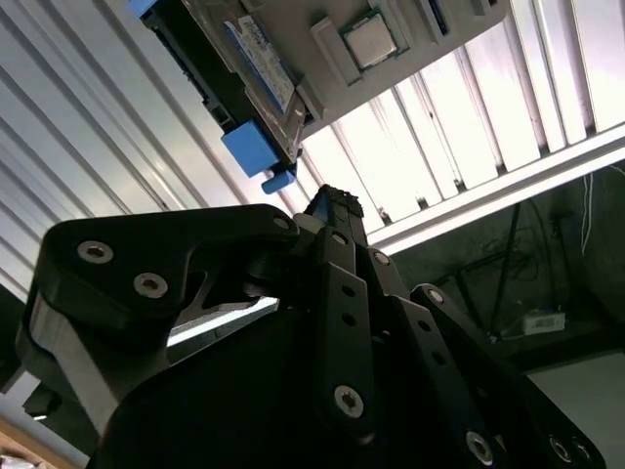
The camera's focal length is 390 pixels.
**Question:** Tell me the distance from the camera to the disk at (256, 55).
A. 24.1 centimeters
B. 11.3 centimeters
**Answer:** A

**Question:** Tell me the distance from the camera to the spot at pixel (209, 298).
A. 10.2 centimeters
B. 5.0 centimeters
C. 1.2 centimeters
D. 2.5 centimeters
**Answer:** A

**Question:** Tell me the distance from the camera to the spot at pixel (409, 324).
A. 6.1 centimeters
B. 9.2 centimeters
**Answer:** B

**Question:** Tell me the distance from the camera to the spot at pixel (484, 170).
A. 25.7 centimeters
B. 37.2 centimeters
**Answer:** B

**Question:** Tell me the distance from the camera to the spot at pixel (590, 231).
A. 225.3 centimeters
B. 132.0 centimeters
**Answer:** B

